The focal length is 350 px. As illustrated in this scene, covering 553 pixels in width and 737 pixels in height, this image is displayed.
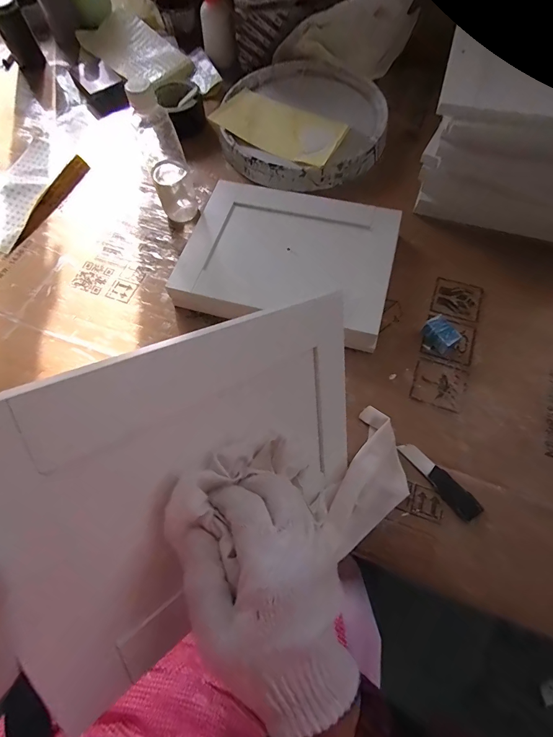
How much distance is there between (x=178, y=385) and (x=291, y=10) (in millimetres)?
726

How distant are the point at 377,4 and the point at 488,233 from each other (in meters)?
0.440

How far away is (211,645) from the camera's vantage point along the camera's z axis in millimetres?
191

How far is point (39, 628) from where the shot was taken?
19.3 centimetres

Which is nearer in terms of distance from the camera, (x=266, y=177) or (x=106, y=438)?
(x=106, y=438)

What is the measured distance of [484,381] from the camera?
0.438 m

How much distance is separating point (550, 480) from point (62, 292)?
0.676m

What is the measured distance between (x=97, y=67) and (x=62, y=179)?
0.251m

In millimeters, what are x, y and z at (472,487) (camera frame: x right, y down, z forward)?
(215, 131, 383)

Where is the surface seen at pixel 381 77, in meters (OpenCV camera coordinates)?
(0.198, -0.551, 0.656)

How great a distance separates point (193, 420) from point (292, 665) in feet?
0.487

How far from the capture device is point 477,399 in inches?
16.86

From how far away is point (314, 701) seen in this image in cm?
19.3

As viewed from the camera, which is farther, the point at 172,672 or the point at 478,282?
the point at 478,282

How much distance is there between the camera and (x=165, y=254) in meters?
0.542

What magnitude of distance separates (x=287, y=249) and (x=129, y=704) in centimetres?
51.1

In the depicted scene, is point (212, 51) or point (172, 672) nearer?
point (172, 672)

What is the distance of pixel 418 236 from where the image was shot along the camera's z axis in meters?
0.530

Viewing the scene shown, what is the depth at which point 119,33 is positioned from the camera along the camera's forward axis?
70.6 cm

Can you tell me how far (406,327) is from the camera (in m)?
0.475

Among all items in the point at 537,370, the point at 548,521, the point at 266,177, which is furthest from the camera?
the point at 266,177

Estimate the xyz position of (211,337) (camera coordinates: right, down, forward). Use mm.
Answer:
(-41, -19, 220)

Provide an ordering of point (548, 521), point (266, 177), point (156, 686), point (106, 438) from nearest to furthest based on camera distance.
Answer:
point (106, 438) → point (156, 686) → point (548, 521) → point (266, 177)
